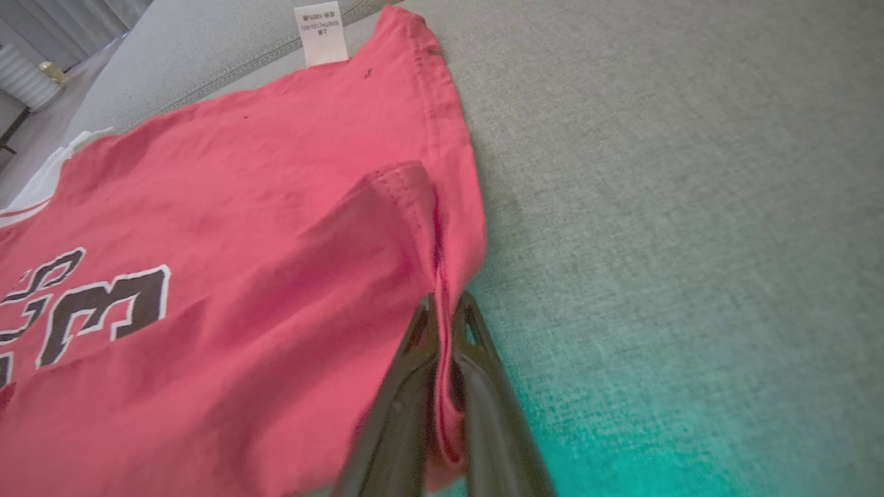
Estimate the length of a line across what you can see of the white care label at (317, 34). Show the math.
Physical span ≈ 2.6 cm
Endpoints: (300, 38), (343, 29)
Span in pixels = √((343 - 300)² + (38 - 29)²) = 44 px
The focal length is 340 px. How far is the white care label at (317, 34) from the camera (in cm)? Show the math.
Depth = focal length × physical span / span in pixels = 340 × 2.6 / 44 = 20.1 cm
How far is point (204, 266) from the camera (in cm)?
14.1
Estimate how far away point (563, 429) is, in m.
0.088
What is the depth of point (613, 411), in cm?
8.7
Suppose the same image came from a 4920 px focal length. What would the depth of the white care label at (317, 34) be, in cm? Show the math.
Depth = focal length × physical span / span in pixels = 4920 × 2.6 / 44 = 290.7 cm
